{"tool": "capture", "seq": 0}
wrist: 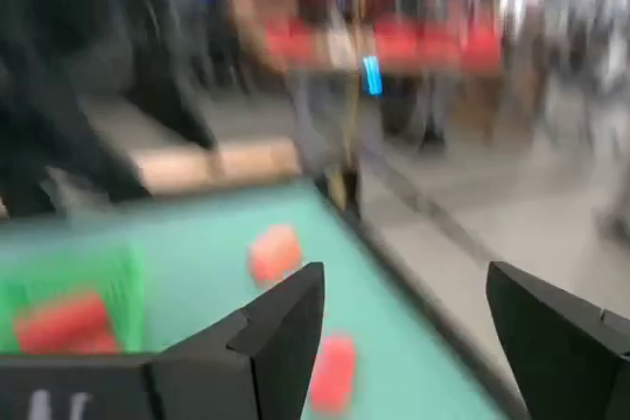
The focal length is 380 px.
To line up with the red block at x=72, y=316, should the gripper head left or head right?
Left
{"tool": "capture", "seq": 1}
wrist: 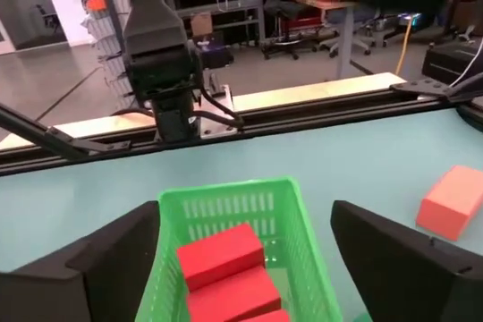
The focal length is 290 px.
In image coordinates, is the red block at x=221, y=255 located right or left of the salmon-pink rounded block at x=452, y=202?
Left
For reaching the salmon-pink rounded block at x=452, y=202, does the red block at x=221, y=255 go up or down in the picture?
Up
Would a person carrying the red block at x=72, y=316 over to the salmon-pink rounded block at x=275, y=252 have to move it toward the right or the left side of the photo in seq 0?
Right
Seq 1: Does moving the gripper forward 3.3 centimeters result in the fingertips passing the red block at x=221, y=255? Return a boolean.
False
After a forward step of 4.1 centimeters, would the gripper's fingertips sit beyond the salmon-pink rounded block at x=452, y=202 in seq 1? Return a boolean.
False
